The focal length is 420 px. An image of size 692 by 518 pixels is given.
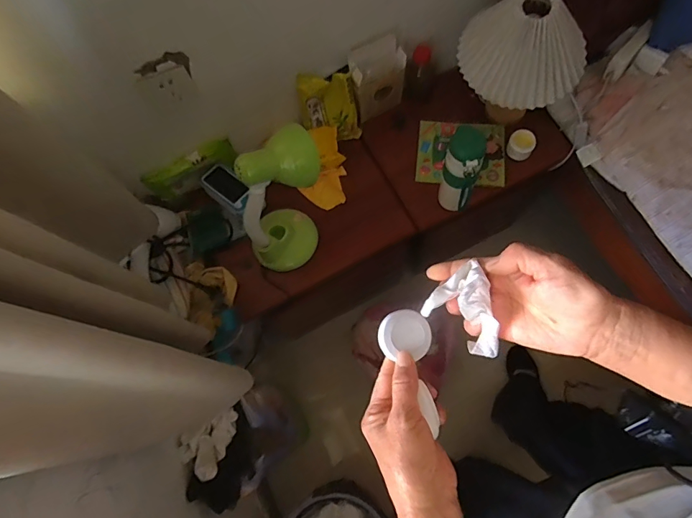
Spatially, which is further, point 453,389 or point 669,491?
point 453,389

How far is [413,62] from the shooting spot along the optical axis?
3.260 feet

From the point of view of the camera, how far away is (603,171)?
950mm

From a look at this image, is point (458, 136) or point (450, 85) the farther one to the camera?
point (450, 85)

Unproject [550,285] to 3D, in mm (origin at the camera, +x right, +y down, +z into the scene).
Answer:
(152, 20, 297)

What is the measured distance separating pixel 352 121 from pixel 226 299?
1.692 feet

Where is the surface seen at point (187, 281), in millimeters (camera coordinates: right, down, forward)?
(-346, 50, 965)

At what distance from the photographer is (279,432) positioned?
1.062 metres

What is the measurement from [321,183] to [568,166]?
62.8 centimetres

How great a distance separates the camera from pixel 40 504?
540 millimetres

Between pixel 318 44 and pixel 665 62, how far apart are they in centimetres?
85.4

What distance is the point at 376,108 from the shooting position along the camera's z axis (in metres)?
1.013

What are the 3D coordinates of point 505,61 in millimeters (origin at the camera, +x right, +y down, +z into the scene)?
(308, -381, 780)

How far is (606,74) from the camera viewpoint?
3.206ft

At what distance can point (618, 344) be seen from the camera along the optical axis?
0.293m

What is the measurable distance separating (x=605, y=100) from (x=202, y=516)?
1.296m

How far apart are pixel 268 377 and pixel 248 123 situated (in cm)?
84.0

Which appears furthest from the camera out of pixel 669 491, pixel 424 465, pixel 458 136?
pixel 458 136

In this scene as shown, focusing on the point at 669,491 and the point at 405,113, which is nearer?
the point at 669,491

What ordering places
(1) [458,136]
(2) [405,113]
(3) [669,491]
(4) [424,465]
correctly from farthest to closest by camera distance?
(2) [405,113] > (1) [458,136] > (3) [669,491] > (4) [424,465]

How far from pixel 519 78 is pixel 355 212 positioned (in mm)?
449

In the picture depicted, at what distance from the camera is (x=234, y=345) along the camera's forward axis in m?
1.021

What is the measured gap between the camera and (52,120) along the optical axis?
731 millimetres
